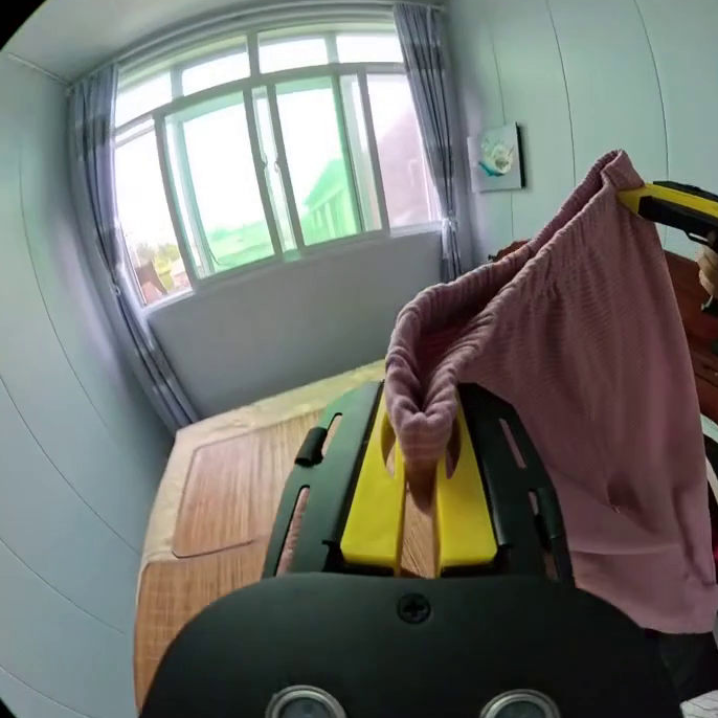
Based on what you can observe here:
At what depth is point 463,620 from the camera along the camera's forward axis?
3.8 centimetres

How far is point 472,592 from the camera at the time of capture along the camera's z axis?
4.3 centimetres

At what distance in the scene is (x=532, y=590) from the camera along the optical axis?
0.04 meters

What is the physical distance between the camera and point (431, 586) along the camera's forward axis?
0.05 metres

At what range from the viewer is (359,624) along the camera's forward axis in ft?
0.13
